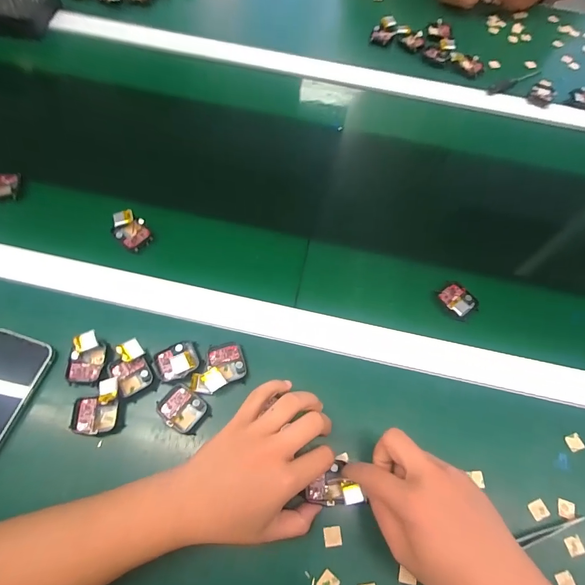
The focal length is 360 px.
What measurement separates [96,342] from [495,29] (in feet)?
2.780

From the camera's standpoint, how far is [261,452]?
268 millimetres

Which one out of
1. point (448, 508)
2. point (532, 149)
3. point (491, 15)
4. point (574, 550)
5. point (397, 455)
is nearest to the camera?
point (448, 508)

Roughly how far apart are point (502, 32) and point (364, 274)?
1.944 ft

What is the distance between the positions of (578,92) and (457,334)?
0.491 meters

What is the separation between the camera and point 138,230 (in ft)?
1.449

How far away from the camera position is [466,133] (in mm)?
663

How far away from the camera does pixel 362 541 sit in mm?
297

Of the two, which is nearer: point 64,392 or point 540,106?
point 64,392

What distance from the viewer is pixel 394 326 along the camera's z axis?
16.27 inches

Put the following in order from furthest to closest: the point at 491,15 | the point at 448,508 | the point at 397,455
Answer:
the point at 491,15 → the point at 397,455 → the point at 448,508

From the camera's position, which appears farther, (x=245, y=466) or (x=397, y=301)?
(x=397, y=301)

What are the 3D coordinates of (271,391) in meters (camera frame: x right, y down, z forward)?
(-0.019, 0.092, 0.313)

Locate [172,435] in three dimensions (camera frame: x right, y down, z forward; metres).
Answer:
(-0.117, 0.142, 0.335)

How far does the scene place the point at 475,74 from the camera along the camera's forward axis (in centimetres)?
62.1

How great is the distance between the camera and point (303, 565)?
0.293 metres

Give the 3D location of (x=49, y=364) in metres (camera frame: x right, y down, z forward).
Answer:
(-0.248, 0.077, 0.360)

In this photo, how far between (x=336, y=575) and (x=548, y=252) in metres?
0.839

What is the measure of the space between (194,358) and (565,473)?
38.8 centimetres

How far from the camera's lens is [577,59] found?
66.5 cm

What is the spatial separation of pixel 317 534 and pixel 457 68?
71.3cm

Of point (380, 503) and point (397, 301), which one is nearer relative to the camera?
point (380, 503)

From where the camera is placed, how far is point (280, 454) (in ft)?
0.881
